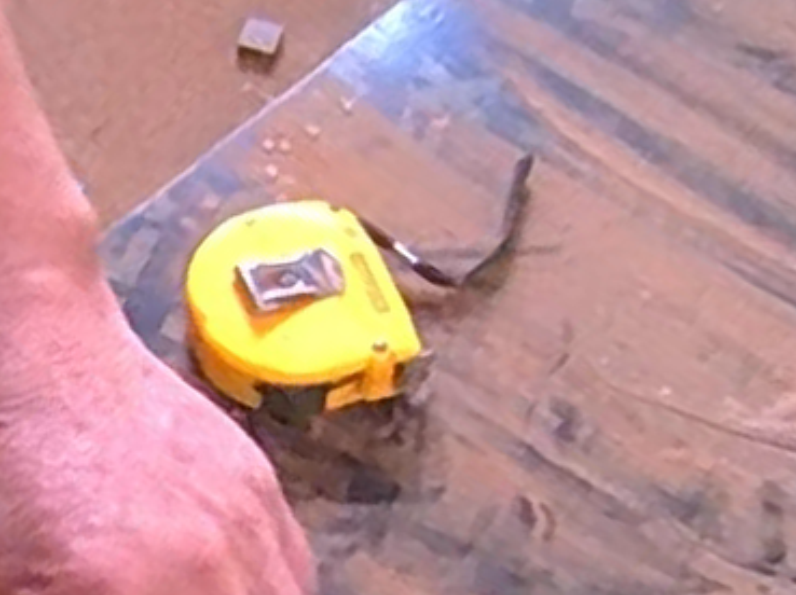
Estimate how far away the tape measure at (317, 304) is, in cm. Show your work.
Opposite edges: (186, 334), (421, 335)
True size ≈ 7.7 cm
Size in pixels = √((421 − 186)² + (335 − 334)²) = 235 px
Focal length ≈ 1460 px
Depth = focal length × true size / size in pixels = 1460 × 7.7 / 235 = 47.8 cm
